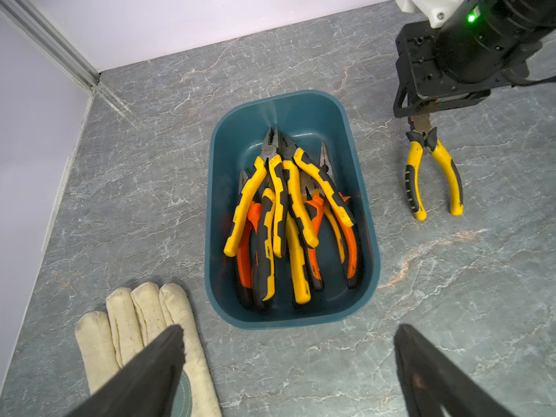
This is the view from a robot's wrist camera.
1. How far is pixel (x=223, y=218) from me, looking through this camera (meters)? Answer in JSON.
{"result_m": 0.271}
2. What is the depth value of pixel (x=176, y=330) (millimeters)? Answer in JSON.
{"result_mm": 95}
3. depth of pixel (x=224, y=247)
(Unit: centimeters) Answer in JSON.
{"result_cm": 26.3}
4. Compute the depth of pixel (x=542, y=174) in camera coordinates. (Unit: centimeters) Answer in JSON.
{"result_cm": 25.7}
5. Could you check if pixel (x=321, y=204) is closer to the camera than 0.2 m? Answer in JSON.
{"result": false}
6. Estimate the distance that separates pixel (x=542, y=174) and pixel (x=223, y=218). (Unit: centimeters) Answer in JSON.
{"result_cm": 36.6}
